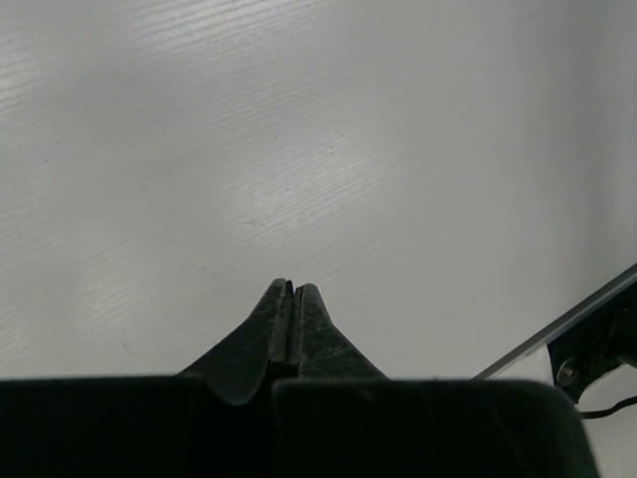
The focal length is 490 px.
Q: So how far away from us is the spot at pixel <149, 125> in this picture?
A: The depth is 0.269 metres.
Q: Quick one: depth of the spot at pixel <446, 245>?
A: Looks like 0.389 metres.
Q: Estimate how far from the lens the spot at pixel <601, 440> is.
A: 0.570 metres, roughly.
Q: Can you tell how far the spot at pixel <518, 336> is from the camera?
A: 0.457 metres.
Q: What's the camera's distance to the spot at pixel <10, 330>?
A: The camera is 0.264 metres from the spot at pixel <10, 330>.
Q: depth check: the spot at pixel <124, 333> vs the spot at pixel <429, 376>, which is farther
A: The spot at pixel <429, 376>, I'd say.
Q: Any idea how far the spot at pixel <518, 336> is from the spot at pixel <149, 125>?
A: Just about 0.369 metres.
